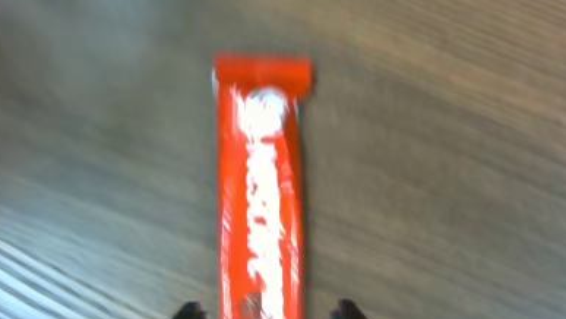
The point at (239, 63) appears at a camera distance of 17.8 cm.
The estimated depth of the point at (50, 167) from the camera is 18.3 cm.
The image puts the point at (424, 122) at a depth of 17.7 cm.
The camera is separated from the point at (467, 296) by 17.8 cm.
